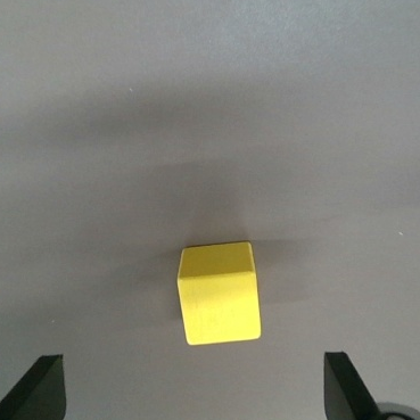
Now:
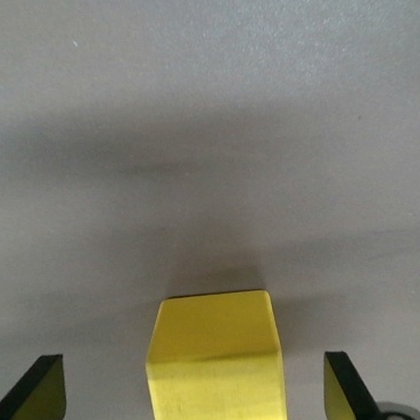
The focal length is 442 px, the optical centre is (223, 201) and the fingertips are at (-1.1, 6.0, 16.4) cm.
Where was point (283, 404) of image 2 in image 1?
[257, 305]
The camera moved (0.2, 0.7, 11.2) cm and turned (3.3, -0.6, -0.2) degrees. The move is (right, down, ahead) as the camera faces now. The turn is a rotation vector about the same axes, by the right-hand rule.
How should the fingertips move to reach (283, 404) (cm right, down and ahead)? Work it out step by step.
Match in image 1: (257, 305)
Lens distortion: small
With the camera's turn undone = (257, 305) rotated by (-3.3, 0.6, 0.2) degrees = (262, 332)
Disparity in y = 332 - 404 = -72 px
Pixels from centre = 332 - 201 = 131 px
Depth = (focal length * move down - pixels from centre * move ahead) / disparity = (442 * 0.7 - 131 * 11.2) / (-72) = (309.4 - 1467.2) / (-72) = -1157.8 / (-72) = 16.1 cm
Right of the camera = (x - centre x) * depth / focal length = (283 - 223) * 16.1 / 442 = 2.2 cm
Down from the camera = (y - centre y) * depth / focal length = (404 - 201) * 16.1 / 442 = 7.4 cm
Offset = (right, down, depth) - fingertips = (2.2, 7.4, 16.1) - (-1.1, 6.0, 16.4) = (3.3, 1.4, -0.3) cm
Would the fingertips close on that exact spot? maybe
